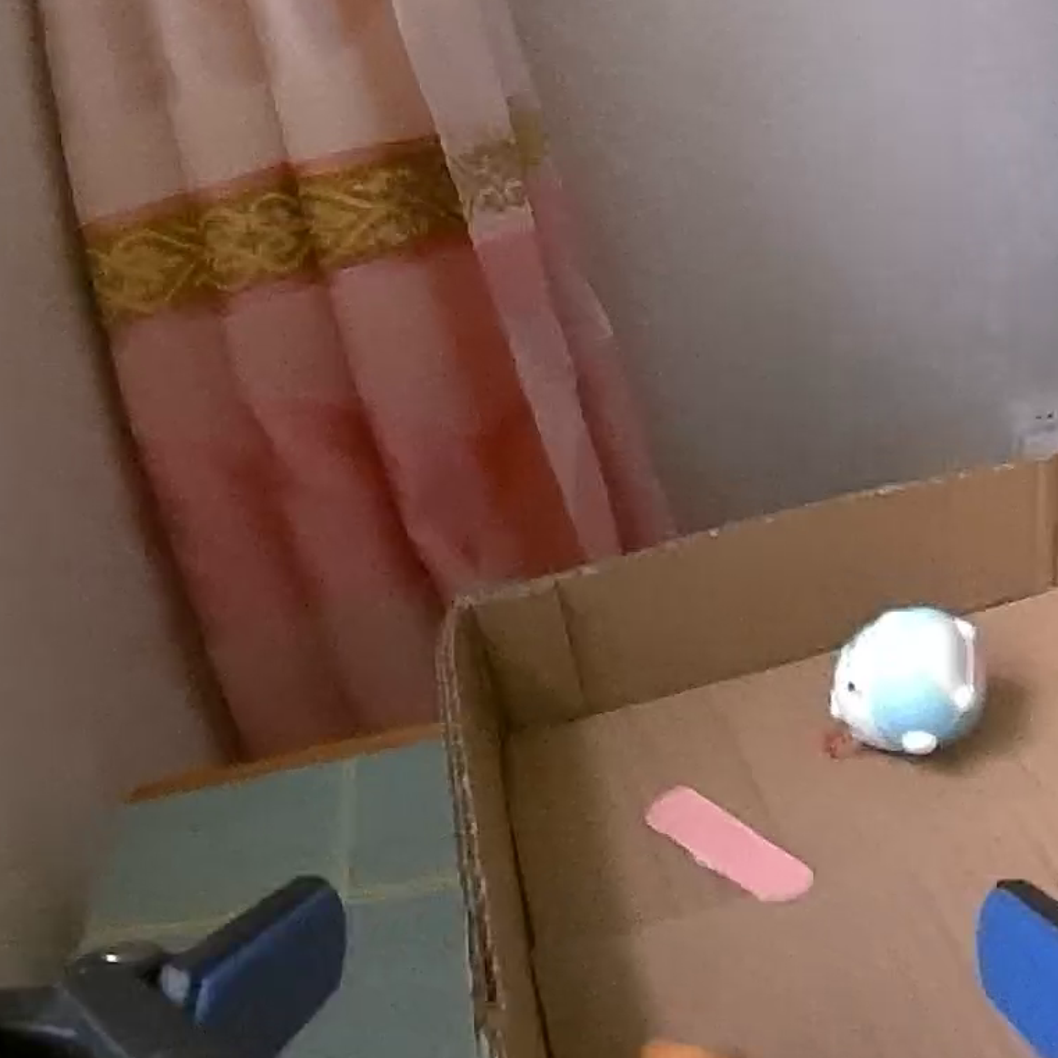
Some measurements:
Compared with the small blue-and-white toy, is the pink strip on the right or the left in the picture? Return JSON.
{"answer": "left"}
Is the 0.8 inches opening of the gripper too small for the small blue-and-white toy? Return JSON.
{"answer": true}
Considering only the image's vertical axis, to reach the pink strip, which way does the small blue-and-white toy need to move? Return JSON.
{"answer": "down"}
